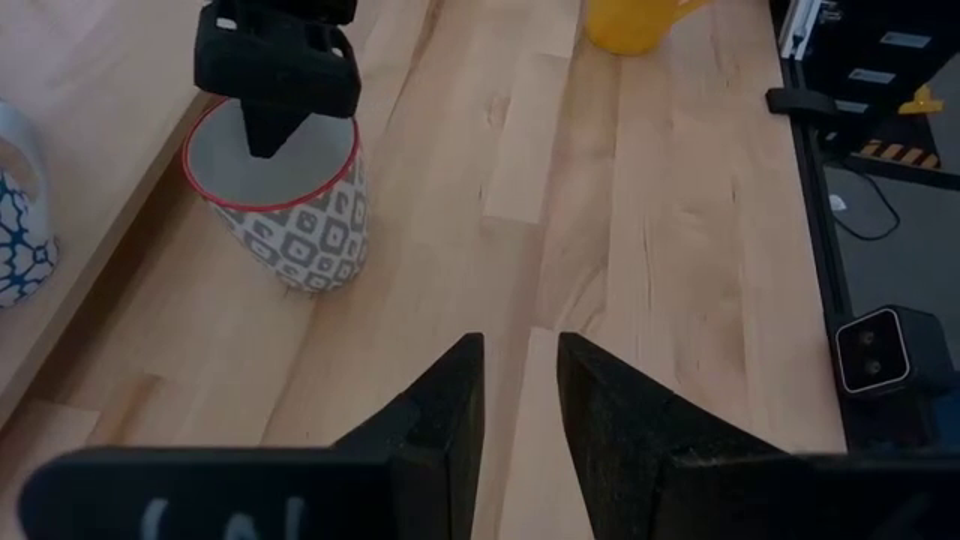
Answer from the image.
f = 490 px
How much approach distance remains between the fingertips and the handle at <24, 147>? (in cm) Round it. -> 13
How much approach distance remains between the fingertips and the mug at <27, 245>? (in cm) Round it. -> 13
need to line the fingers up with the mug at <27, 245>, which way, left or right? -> left
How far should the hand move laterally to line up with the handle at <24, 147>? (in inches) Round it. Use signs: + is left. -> 9
